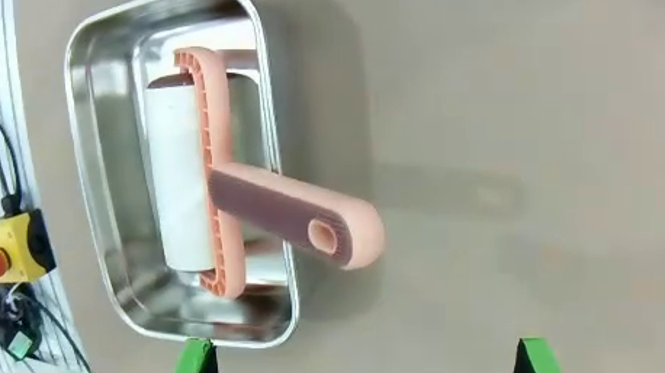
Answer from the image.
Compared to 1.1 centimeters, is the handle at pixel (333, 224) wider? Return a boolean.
True
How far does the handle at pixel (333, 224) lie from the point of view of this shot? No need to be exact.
18 centimeters.
